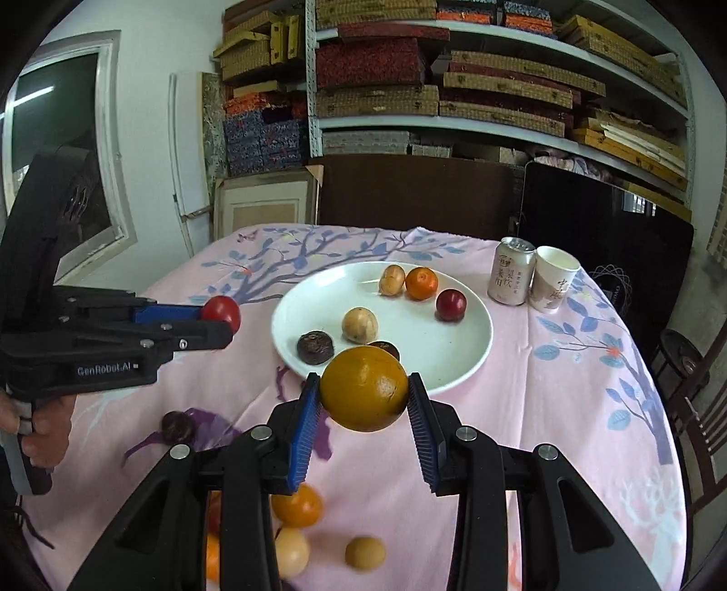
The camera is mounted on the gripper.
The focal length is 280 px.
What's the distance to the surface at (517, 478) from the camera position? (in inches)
About 2.5 in from the camera.
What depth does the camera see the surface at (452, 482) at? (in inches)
The surface at (452, 482) sits about 2.5 in away.
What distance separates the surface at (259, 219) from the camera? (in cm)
126.7 cm.
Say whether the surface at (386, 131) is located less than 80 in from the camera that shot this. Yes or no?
Yes.
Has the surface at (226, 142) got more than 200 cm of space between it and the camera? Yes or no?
No.
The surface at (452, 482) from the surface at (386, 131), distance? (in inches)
It's about 49.9 in.
